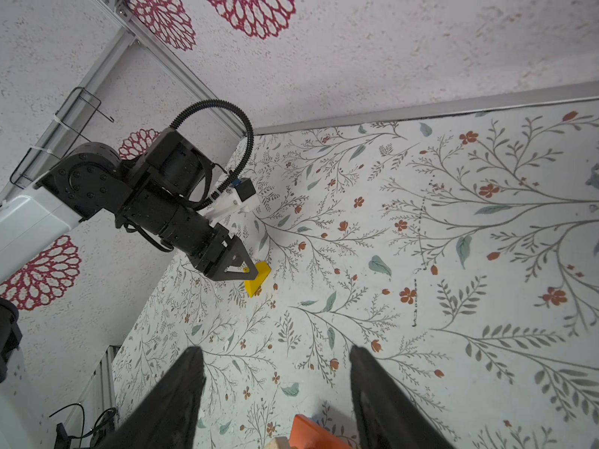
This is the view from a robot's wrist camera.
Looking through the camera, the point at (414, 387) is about 24.5cm away.
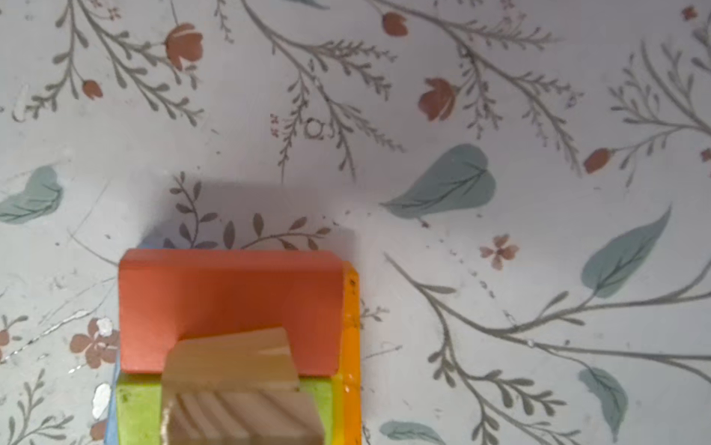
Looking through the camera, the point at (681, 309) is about 19.6cm away.
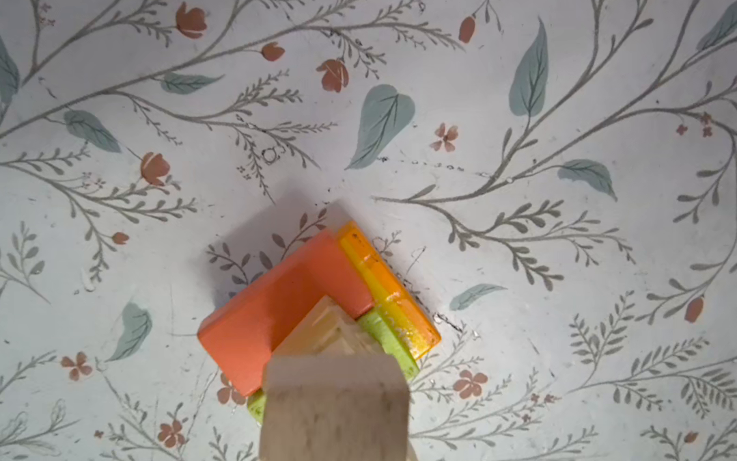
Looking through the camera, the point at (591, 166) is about 19.9cm away.
